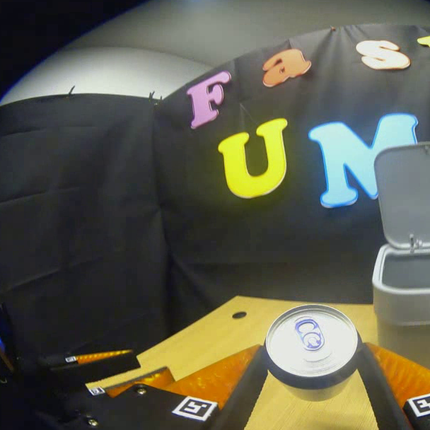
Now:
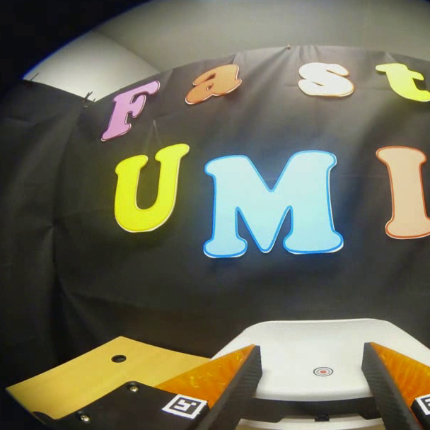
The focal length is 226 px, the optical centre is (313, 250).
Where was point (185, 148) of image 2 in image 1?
[283, 121]
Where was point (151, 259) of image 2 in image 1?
[269, 218]
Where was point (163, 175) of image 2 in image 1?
[269, 146]
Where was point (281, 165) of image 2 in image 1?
[373, 127]
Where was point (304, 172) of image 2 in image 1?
[393, 131]
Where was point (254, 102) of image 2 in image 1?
[330, 79]
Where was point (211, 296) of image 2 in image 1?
[330, 242]
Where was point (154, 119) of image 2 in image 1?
[240, 103]
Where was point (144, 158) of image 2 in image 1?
[245, 135]
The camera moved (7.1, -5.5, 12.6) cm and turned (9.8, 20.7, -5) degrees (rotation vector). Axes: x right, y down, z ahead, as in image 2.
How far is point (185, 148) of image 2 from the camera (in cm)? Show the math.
Same point in image 1: (283, 121)
Lens distortion: too large to triangulate
Depth by eye ~ 54.4 cm
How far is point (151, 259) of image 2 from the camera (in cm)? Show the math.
Same point in image 1: (269, 218)
Lens distortion: too large to triangulate
Depth by eye ~ 54.3 cm
